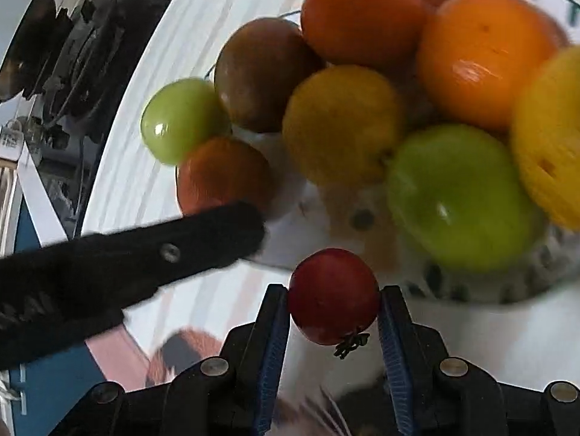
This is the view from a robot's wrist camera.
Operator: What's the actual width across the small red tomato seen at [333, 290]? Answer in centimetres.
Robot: Roughly 3.1 cm
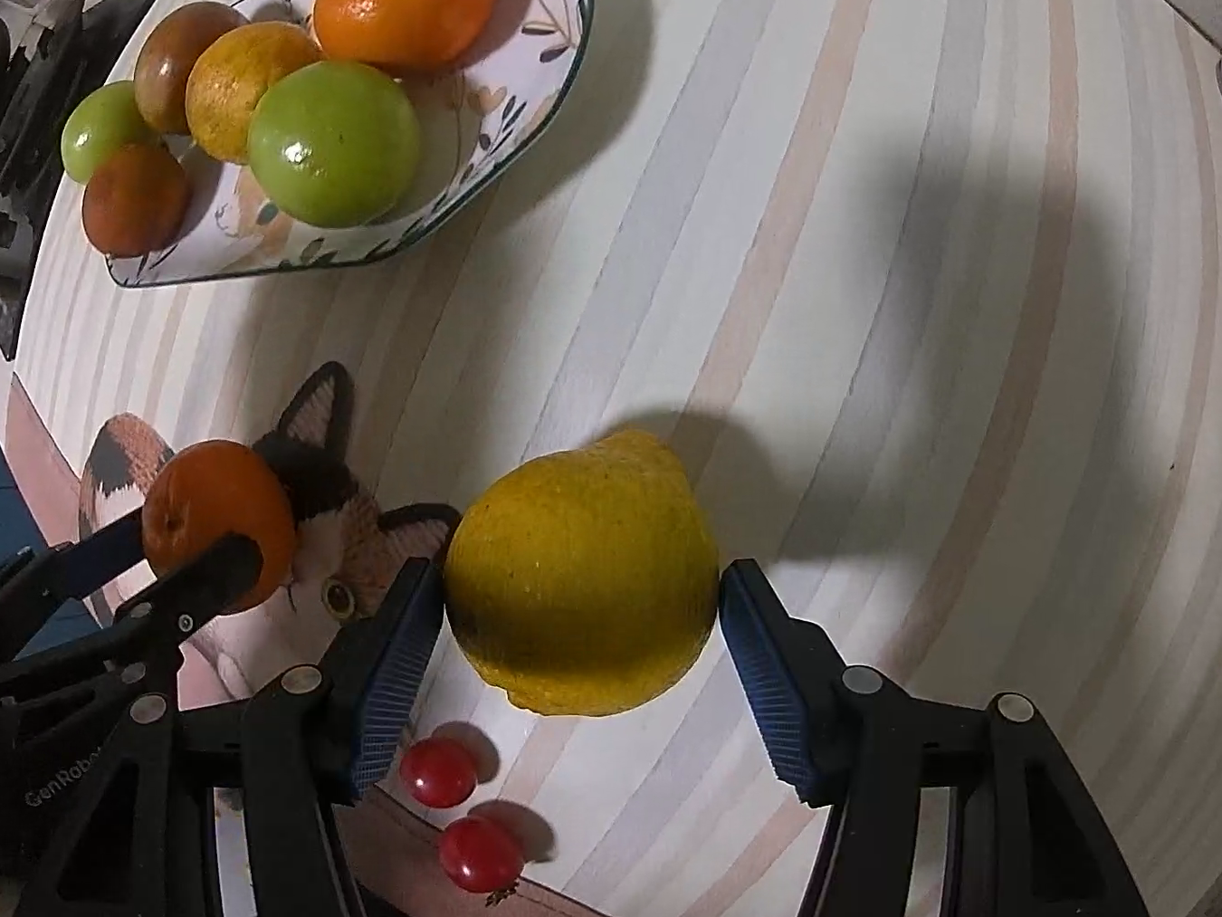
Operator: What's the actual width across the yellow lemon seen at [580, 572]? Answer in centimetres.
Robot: Roughly 5.5 cm
